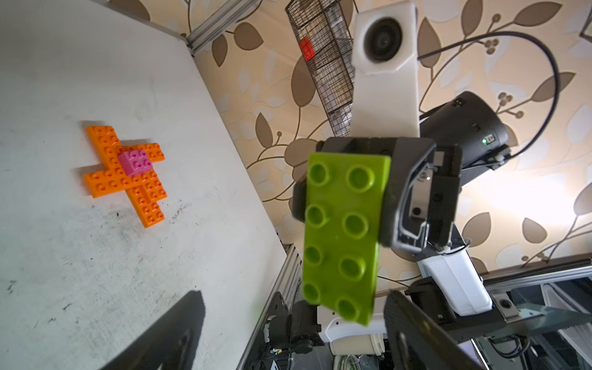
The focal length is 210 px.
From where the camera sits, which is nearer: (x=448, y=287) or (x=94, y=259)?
(x=94, y=259)

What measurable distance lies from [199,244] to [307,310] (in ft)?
0.920

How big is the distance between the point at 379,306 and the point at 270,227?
0.375 meters

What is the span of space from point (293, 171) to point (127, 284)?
0.515 metres

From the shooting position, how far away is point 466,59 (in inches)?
20.73

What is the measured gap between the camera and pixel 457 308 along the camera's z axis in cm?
33.8

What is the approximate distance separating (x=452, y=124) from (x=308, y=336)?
0.448 meters

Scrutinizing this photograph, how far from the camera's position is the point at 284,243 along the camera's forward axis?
0.795m

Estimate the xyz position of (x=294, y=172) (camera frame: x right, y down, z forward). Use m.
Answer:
(0.000, -0.038, 0.716)

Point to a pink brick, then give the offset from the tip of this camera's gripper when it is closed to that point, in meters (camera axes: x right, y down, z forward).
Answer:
(134, 162), offset (-0.244, -0.082, 0.219)

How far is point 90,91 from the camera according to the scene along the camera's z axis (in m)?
0.329

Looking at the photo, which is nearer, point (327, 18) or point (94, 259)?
point (94, 259)

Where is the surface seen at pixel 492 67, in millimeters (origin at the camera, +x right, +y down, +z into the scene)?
(499, -277, 519)

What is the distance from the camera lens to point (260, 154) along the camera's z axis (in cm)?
72.7

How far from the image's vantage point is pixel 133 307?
0.938 ft

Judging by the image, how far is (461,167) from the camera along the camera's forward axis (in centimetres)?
15.0

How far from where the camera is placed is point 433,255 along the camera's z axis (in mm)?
286

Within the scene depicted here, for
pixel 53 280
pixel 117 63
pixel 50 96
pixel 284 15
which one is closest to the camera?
pixel 53 280
